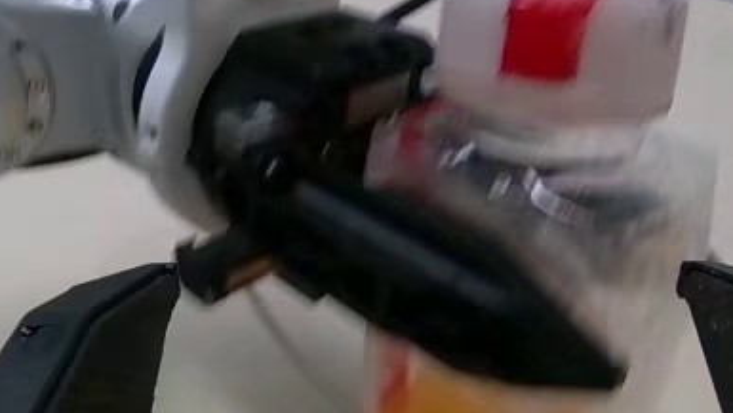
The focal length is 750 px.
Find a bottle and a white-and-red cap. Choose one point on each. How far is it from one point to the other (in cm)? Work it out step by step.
Bottle: at (539, 172), depth ≈ 12.6 cm
White-and-red cap: at (551, 39), depth ≈ 11.6 cm
Gap across the image ≈ 2.0 cm
Depth gap = 12.6 - 11.6 = 1.0 cm
Distance = sqrt(gap across the image^2 + depth gap^2) = sqrt(2.0^2 + 1.0^2) = 2.2 cm
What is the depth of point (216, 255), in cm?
16.4
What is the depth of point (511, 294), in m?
0.118
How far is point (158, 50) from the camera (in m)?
0.198
